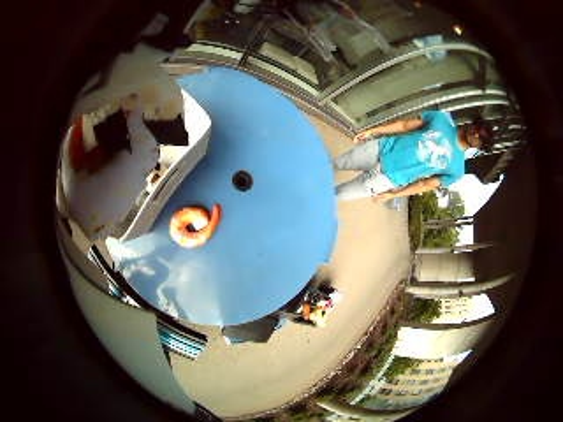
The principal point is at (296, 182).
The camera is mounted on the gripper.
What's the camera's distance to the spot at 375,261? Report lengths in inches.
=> roughly 103.1 in
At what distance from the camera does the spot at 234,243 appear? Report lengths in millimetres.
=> roughly 392 mm
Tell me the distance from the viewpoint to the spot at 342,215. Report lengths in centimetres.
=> roughly 199.9 cm
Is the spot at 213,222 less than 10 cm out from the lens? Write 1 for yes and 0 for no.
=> 0
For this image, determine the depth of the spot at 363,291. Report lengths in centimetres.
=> roughly 218.7 cm
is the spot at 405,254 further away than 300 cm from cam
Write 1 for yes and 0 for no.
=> 1
